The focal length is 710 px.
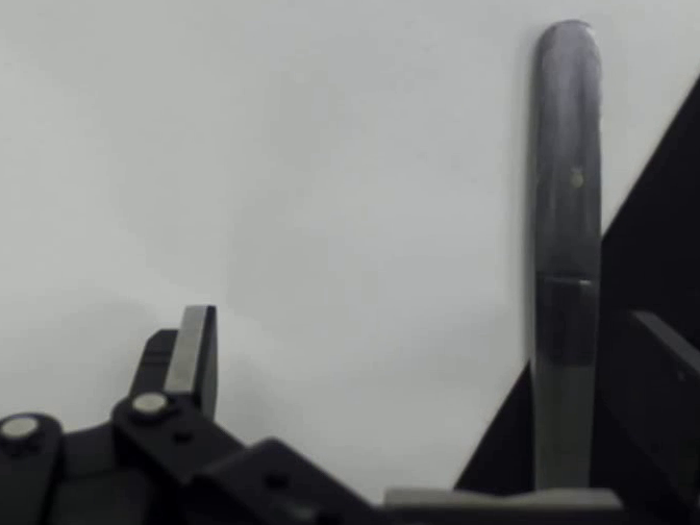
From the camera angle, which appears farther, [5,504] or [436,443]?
[436,443]

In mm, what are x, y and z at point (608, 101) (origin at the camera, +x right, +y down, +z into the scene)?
(57, -36, 167)

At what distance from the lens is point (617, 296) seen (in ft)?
0.576

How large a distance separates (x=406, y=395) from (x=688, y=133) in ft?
0.286

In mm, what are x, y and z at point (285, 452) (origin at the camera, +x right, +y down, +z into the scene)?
(-9, 25, 96)

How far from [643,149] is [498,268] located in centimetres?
4.2

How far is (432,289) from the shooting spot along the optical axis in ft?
0.562

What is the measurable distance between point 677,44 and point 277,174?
9.3 centimetres

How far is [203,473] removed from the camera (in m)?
0.092

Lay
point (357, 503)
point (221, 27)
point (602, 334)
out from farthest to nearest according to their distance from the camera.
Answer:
1. point (602, 334)
2. point (221, 27)
3. point (357, 503)

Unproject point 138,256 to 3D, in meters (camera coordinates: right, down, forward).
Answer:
(-0.050, -0.001, 0.163)

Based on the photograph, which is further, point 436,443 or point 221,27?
point 436,443

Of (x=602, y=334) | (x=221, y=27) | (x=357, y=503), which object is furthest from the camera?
(x=602, y=334)

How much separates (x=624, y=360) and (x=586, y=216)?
1.33 inches

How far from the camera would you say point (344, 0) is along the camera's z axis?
0.515ft

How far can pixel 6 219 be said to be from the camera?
0.518ft

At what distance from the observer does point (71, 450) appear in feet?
0.349

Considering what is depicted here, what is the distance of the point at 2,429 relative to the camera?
4.04 inches

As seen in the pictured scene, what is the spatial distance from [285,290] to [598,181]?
75 millimetres

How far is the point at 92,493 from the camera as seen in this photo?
4.05 inches

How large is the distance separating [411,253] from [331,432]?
0.048 metres

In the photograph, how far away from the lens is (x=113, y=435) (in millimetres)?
109

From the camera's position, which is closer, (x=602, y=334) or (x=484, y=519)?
(x=484, y=519)
